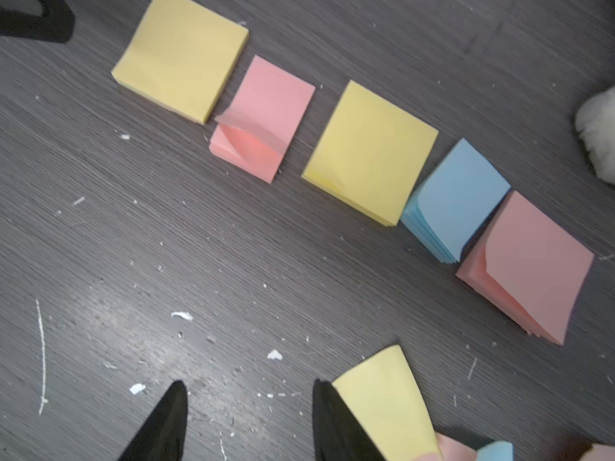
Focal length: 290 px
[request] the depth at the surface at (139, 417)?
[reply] Roughly 19.5 cm from the viewpoint.
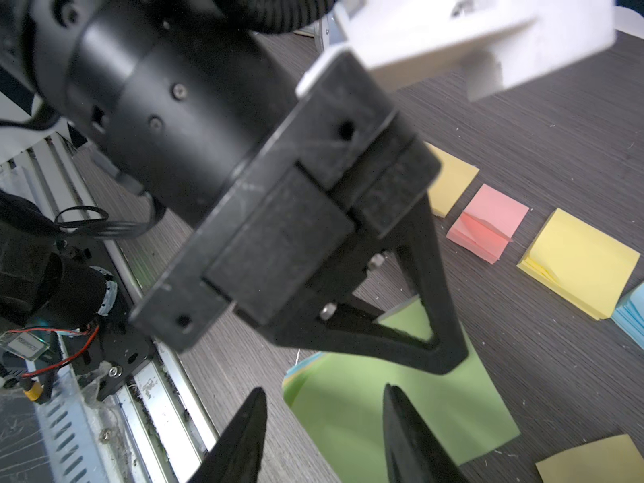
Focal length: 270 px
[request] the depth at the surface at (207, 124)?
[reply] Roughly 6.7 cm from the viewpoint.
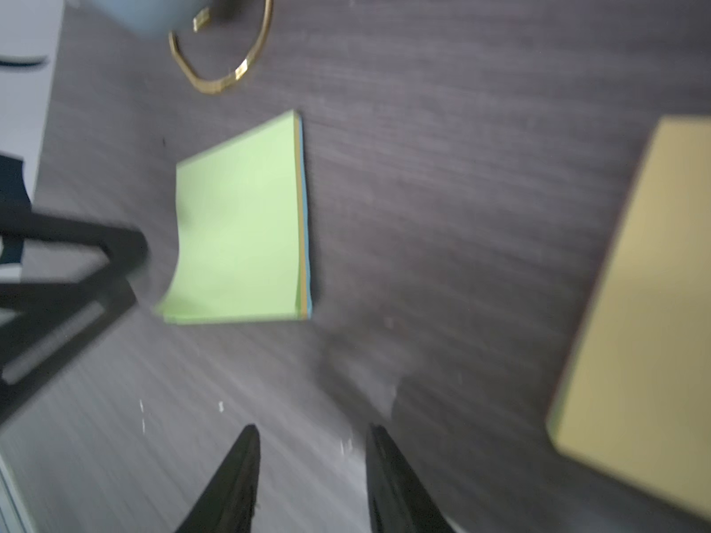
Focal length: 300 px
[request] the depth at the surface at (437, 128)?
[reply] Roughly 10.3 cm from the viewpoint.
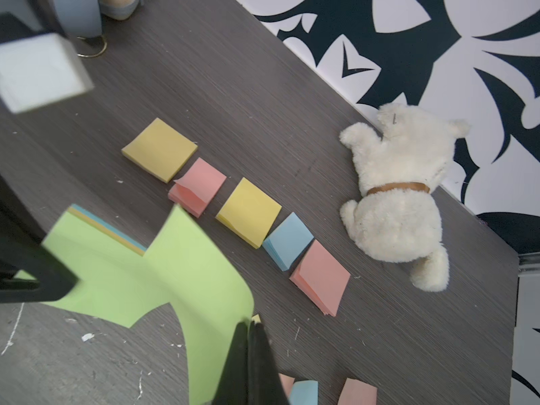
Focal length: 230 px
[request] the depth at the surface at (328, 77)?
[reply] Roughly 53.6 cm from the viewpoint.
